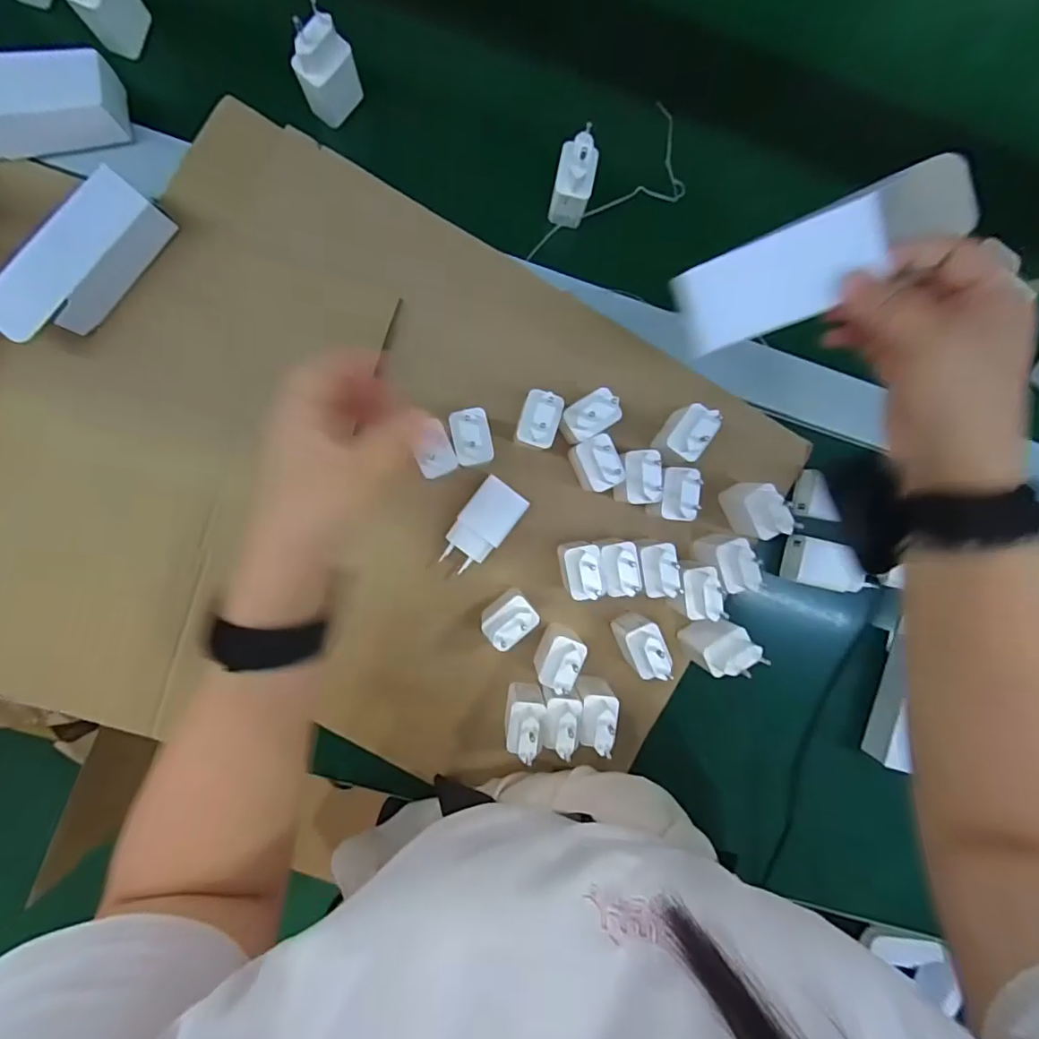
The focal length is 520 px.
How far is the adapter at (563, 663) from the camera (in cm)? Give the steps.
Edge pixels: (571, 630), (546, 688)
Real size ≈ 4.9 cm
Size in pixels = √((571 − 546)² + (688 − 630)²) = 63 px
Depth = focal length × real size ÷ size in pixels = 520 × 4.9 ÷ 63 = 40.4 cm
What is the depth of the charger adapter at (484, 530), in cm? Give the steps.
Edge pixels: (519, 494), (458, 574)
Real size ≈ 8.1 cm
Size in pixels = √((519 − 458)² + (574 − 494)²) = 101 px
Depth = focal length × real size ÷ size in pixels = 520 × 8.1 ÷ 101 = 41.7 cm
